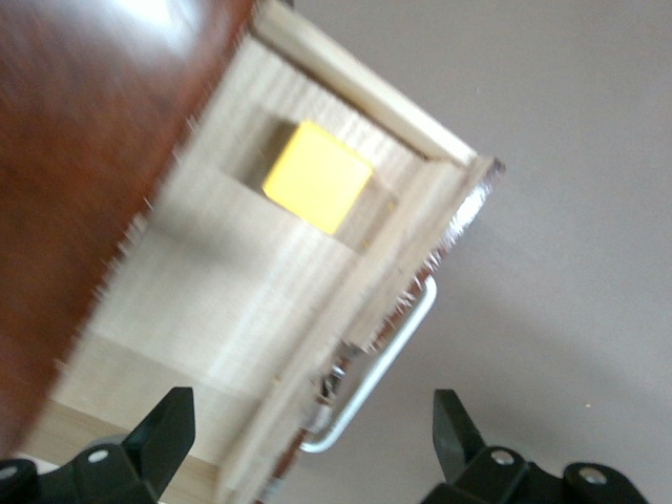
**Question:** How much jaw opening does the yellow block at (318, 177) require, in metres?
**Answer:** Just about 0.051 m.

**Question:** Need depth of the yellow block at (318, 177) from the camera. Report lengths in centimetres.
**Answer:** It's about 23.4 cm away.

